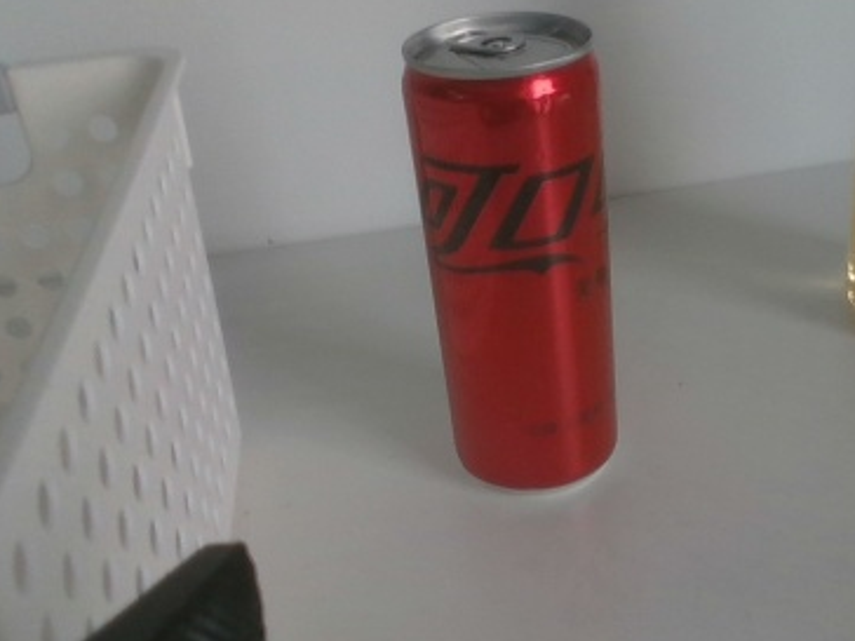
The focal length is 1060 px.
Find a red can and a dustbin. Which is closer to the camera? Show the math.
Red can: at (515, 247), depth ~ 29.5 cm
Dustbin: at (29, 386), depth ~ 17.1 cm
Comparison: 17.1 < 29.5
Closer to the camera: dustbin
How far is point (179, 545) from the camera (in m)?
0.27
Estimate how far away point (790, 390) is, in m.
0.40
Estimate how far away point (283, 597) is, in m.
0.32
